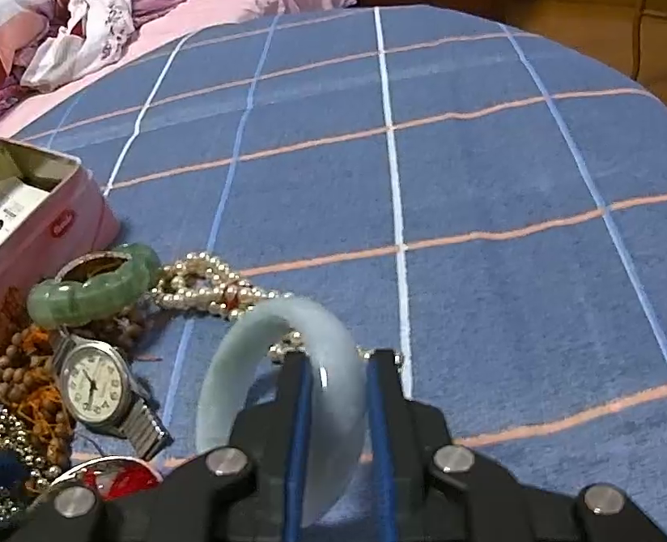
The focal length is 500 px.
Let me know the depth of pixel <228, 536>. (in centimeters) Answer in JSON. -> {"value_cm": 6.8}
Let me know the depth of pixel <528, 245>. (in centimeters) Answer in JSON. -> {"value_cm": 19.2}
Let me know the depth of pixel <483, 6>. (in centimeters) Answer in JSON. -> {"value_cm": 144.6}
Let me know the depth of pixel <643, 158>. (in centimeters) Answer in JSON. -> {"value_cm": 20.3}
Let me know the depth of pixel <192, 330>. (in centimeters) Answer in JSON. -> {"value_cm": 20.8}
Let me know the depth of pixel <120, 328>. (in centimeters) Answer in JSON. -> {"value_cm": 20.5}
